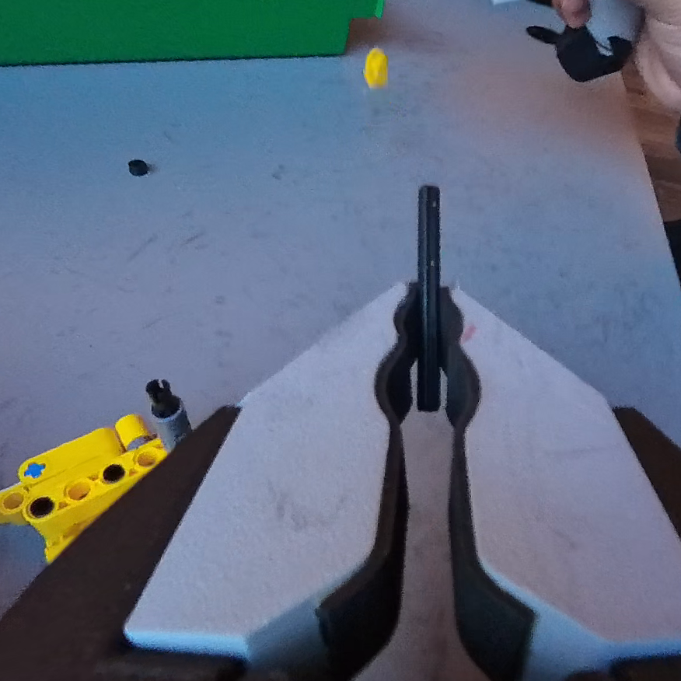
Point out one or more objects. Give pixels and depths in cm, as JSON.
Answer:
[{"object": "grey laminate tabletop", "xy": [9, 232], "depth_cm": 26.2}, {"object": "slim black plastic axle rod", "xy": [428, 249], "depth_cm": 12.6}]

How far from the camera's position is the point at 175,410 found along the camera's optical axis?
0.508 feet

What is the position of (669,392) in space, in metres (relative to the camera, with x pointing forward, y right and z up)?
(0.245, 0.140, -0.022)

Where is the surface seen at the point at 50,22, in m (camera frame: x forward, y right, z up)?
(0.334, -0.136, 0.154)

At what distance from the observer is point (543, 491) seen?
0.078m

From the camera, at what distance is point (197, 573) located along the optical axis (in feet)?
0.241

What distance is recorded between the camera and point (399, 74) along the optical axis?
0.412m

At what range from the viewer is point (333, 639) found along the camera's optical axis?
0.228 feet

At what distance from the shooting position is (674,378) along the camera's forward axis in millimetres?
251

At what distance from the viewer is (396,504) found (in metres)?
0.080

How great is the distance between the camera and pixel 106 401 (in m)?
0.213
